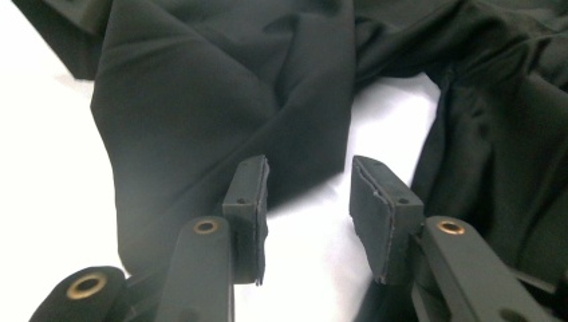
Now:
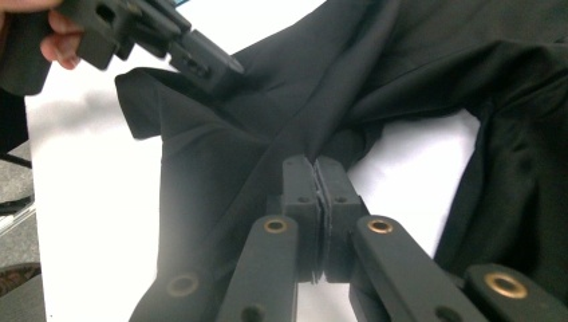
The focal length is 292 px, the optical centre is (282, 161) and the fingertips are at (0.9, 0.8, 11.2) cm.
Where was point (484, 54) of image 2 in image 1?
[446, 18]
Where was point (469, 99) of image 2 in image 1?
[429, 65]
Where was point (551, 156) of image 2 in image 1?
[505, 121]
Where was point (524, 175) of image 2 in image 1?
[482, 138]
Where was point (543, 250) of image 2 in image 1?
[497, 210]
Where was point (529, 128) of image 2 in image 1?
[486, 94]
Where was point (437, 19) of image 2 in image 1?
out of view
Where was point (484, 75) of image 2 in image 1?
[444, 41]
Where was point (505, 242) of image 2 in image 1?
[466, 203]
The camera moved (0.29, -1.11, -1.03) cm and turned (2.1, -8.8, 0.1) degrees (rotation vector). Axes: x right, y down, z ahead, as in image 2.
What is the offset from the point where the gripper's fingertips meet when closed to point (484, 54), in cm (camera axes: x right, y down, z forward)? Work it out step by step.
Match in image 1: (446, 18)
Lens distortion: small
Corrected for the turn = (446, 18) rotated by (-2.1, 8.8, -0.1) degrees = (507, 16)
Parallax in y = 16 − 54 = -38 px
Pixels from centre = 16 − 161 = -145 px
Depth = (focal length × move down − pixels from centre × move ahead) / parallax = (292 × (-1.11) − (-145) × (-1.03)) / (-38) = (-324.12 − 149.35) / (-38) = -473.47 / (-38) = 12.5 cm
Right of the camera = (x − centre x) × depth / focal length = (484 − 282) × 12.5 / 292 = 8.6 cm
Down from the camera = (y − centre y) × depth / focal length = (54 − 161) × 12.5 / 292 = -4.6 cm
Offset = (right, down, depth) − fingertips = (8.6, -4.6, 12.5) − (0.9, 0.8, 11.2) = (7.7, -5.4, 1.3) cm
Between the fingers? no
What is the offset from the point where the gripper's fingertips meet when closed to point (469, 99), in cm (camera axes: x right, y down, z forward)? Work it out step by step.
Match in image 1: (429, 65)
Lens distortion: small
Corrected for the turn = (429, 65) rotated by (-2.1, 8.8, -0.1) degrees = (488, 68)
Parallax in y = 68 − 99 = -31 px
Pixels from centre = 68 − 161 = -93 px
Depth = (focal length × move down − pixels from centre × move ahead) / parallax = (292 × (-1.11) − (-93) × (-1.03)) / (-31) = (-324.12 − 95.79) / (-31) = -419.91 / (-31) = 13.5 cm
Right of the camera = (x − centre x) × depth / focal length = (469 − 282) × 13.5 / 292 = 8.6 cm
Down from the camera = (y − centre y) × depth / focal length = (99 − 161) × 13.5 / 292 = -2.9 cm
Offset = (right, down, depth) − fingertips = (8.6, -2.9, 13.5) − (0.9, 0.8, 11.2) = (7.7, -3.7, 2.3) cm
Between the fingers? no
